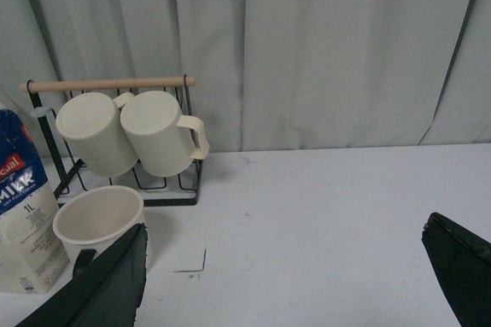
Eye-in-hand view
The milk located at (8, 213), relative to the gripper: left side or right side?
left

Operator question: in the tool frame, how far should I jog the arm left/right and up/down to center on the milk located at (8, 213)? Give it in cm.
23.9 cm left; 15.1 cm down

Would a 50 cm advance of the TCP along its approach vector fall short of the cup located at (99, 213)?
no

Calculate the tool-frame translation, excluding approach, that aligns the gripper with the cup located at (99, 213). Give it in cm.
18.8 cm left; 21.0 cm down

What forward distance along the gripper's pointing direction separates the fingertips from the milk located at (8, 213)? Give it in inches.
7.0 in

